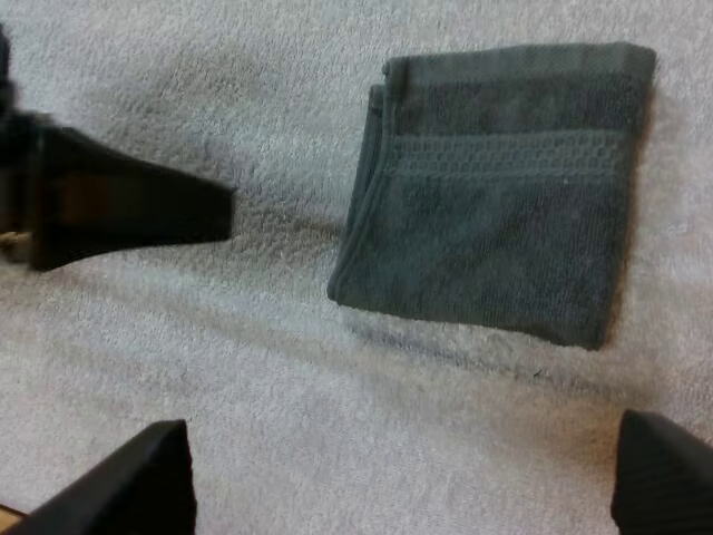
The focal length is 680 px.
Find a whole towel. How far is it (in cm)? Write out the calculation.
Pixel: (533, 211)
Edges: (467, 322), (514, 47)
Size in the image = √((514 - 467)² + (322 - 47)²) = 279 px
Real size ≈ 13.0 cm
Distance = focal length · real size / size in the image = 680 · 13.0 / 279 = 31.7 cm
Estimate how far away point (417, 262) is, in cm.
31.2
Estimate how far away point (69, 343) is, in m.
0.37
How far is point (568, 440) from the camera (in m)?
0.30
